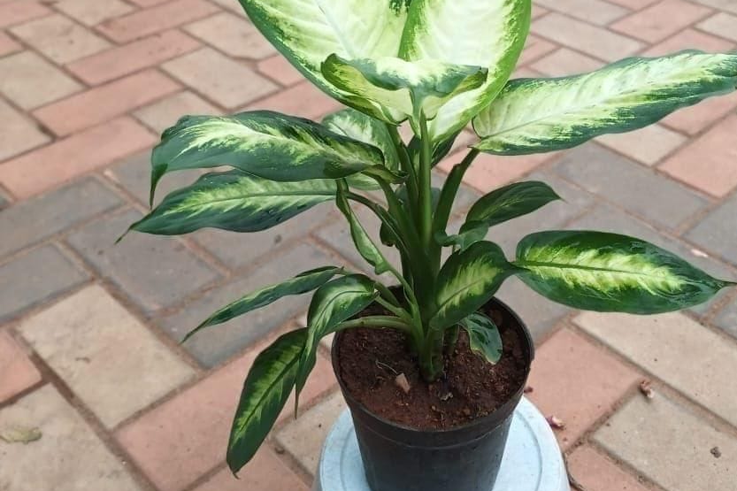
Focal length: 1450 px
- Need the closer of the grey paver stone at column 722, row 479 and the potted plant at column 380, row 171 to the camera.
- the potted plant
- Please tell me the depth of the green leaf at column 606, row 98 as seen from the camera. [mm]
- 854mm
- Give the depth of pixel column 573, row 260 relative to the camera. [mm]
- 857mm
- Which sits in front relative to the camera, pixel column 90, row 479 or the black nursery pot at column 434, row 455?
- the black nursery pot at column 434, row 455
- Find how much deeper pixel column 70, row 275 is than pixel column 272, row 477 in this image. [mm]
- 226mm
